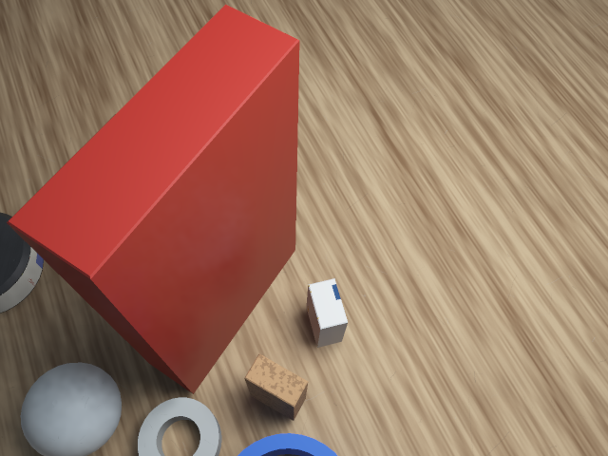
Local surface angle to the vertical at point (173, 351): 0°
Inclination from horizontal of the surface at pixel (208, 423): 0°
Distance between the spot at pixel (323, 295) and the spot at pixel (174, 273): 0.16 metres
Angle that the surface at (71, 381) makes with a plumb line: 60°
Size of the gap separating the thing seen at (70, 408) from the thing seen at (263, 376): 0.09 metres
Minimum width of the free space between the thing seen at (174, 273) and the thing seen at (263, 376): 0.04 metres
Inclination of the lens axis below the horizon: 63°
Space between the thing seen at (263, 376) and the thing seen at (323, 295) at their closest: 0.04 metres
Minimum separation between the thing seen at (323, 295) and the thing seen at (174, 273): 0.04 metres
